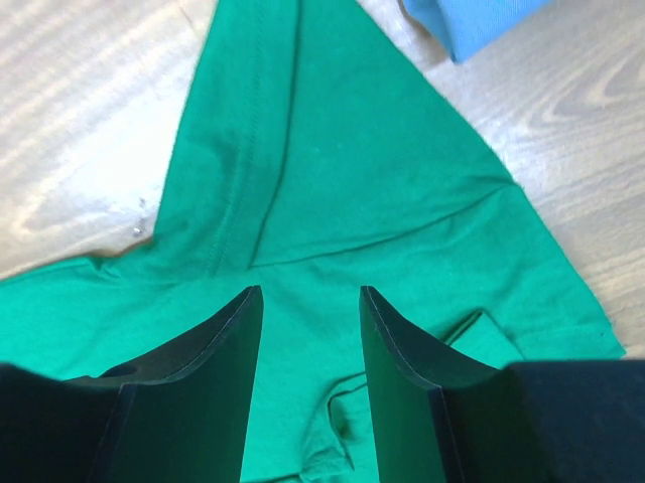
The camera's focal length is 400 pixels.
How far does the green cloth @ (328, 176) sit from the gripper fingertips? Answer in a sentence.
Distance is 7.2 centimetres.
